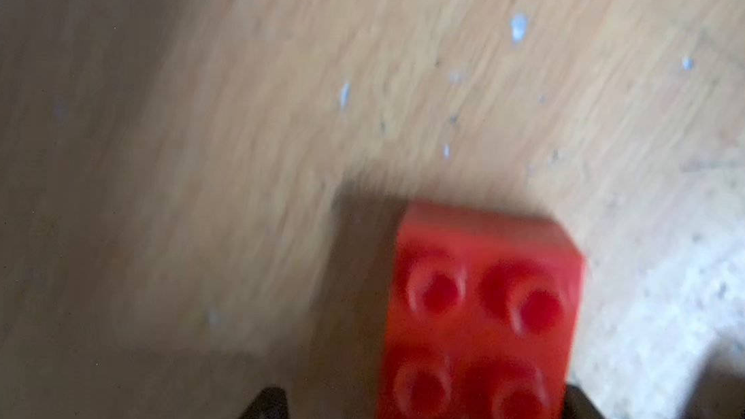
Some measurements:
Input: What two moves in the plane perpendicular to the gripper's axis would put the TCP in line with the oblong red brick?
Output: Move the gripper 10 mm to the right and 20 mm up.
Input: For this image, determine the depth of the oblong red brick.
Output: It's 79 mm away.
